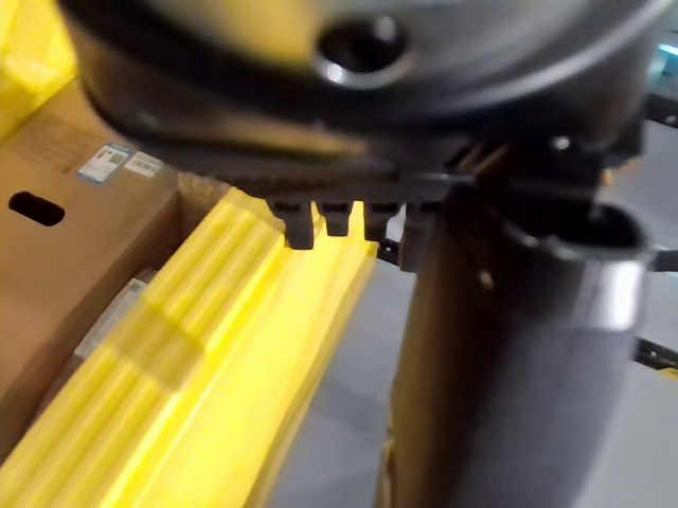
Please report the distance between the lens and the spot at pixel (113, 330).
15.0 cm
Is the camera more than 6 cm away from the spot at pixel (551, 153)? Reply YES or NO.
NO
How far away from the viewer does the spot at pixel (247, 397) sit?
22.2 cm
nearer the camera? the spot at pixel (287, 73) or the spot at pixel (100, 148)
the spot at pixel (287, 73)
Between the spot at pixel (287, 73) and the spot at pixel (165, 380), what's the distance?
14.3 cm
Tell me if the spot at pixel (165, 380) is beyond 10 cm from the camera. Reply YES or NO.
YES
